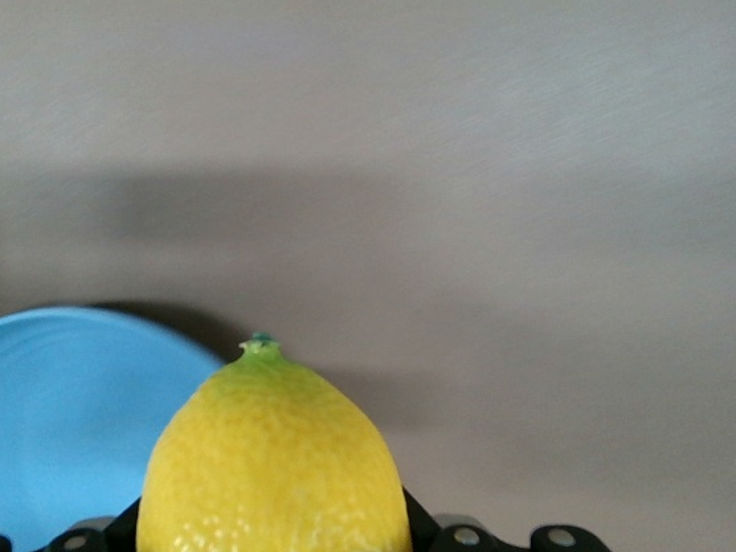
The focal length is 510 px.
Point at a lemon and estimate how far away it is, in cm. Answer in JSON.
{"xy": [270, 483], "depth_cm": 9.2}
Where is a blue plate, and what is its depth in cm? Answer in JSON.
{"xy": [33, 413], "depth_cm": 23.5}
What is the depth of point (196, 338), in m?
0.228
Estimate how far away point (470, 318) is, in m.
0.213
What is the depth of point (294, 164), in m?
0.206
